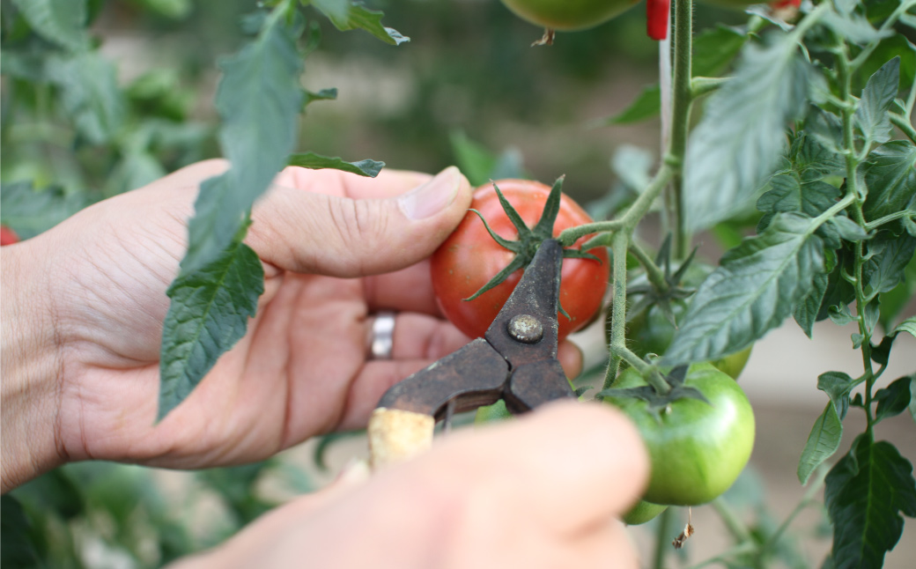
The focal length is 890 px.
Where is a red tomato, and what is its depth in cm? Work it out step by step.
Position in the image: (491, 258)
Edge pixels: (431, 262), (606, 258)
Size in the image = √((606 - 431)² + (262 - 258)²) = 175 px
Real size ≈ 6.8 cm
Distance from the camera = focal length × real size / size in the image = 890 × 6.8 / 175 = 34.6 cm
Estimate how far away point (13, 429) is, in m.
0.370
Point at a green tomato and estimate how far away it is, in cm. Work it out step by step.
Position in the image: (692, 437)
Edge pixels: (690, 505), (694, 364)
Size in the image = √((694 - 690)² + (505 - 364)²) = 141 px
Real size ≈ 4.3 cm
Distance from the camera = focal length × real size / size in the image = 890 × 4.3 / 141 = 27.1 cm
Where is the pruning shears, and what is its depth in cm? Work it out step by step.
Position in the image: (482, 367)
Edge pixels: (372, 459), (558, 303)
Size in the image = √((558 - 372)² + (459 - 303)²) = 243 px
Real size ≈ 7.7 cm
Distance from the camera = focal length × real size / size in the image = 890 × 7.7 / 243 = 28.2 cm
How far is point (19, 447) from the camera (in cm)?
37.1
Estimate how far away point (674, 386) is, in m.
0.276
